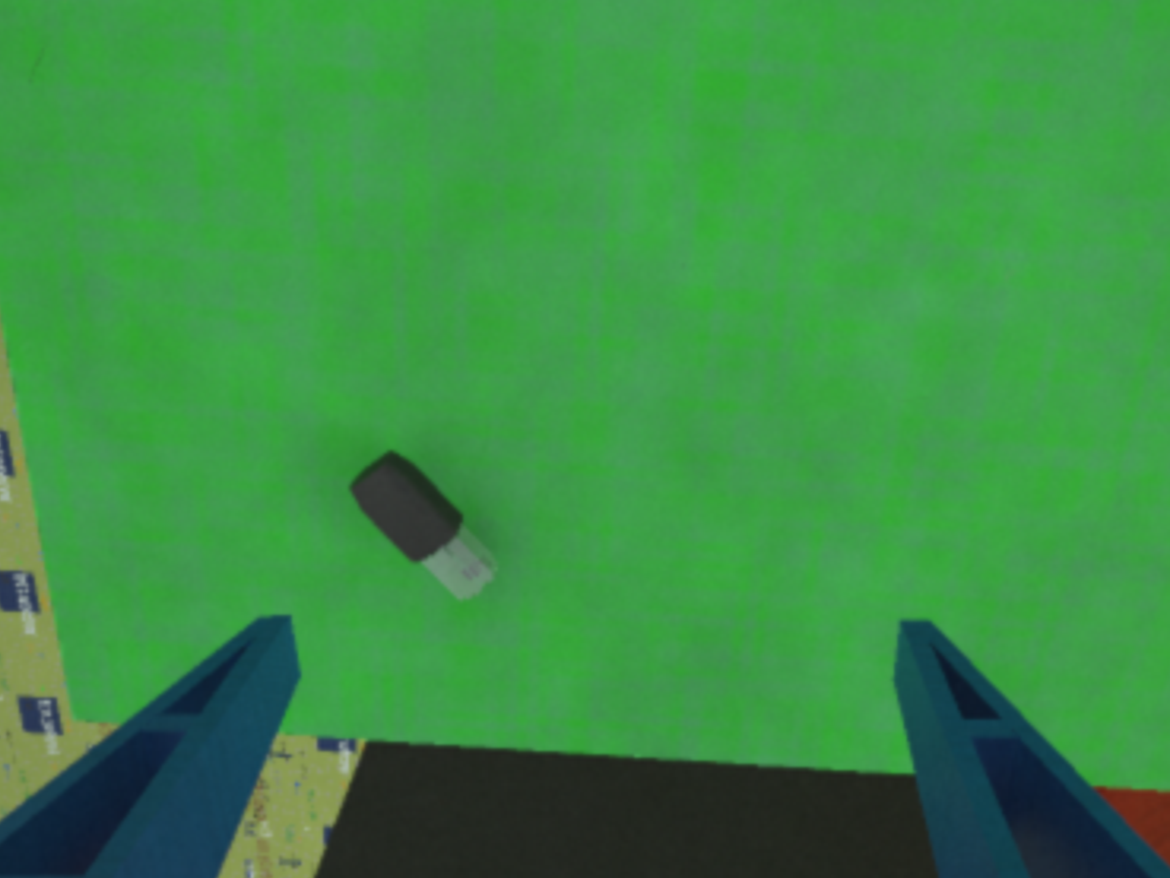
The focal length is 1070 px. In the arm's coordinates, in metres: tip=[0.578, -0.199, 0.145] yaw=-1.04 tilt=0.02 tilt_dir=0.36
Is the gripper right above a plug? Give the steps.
Plug: pixel (423, 524)
Going straight down, the gripper lands at: (630, 334)
Gap right in the picture ≈ -0.048 m
Gap up in the picture ≈ -0.044 m
Picture right, in the arm's axes = (cos(yaw), sin(yaw)) = (cos(-1.04), sin(-1.04)) = (0.506, -0.862)
Picture up, in the arm's axes = (-sin(yaw), cos(yaw)) = (0.862, 0.506)
Move = gap right · picture right + gap up · picture up = -0.048 · (0.506, -0.862) + (-0.044) · (0.862, 0.506) = (-0.062, 0.019) m
Target = tip + move = (0.578, -0.199) + (-0.062, 0.019) = (0.516, -0.180) m
Length of the move = √((-0.062)² + 0.019²) = 0.065 m
Lined up (within 0.02 m)? 0.065 ≥ 0.02, so no
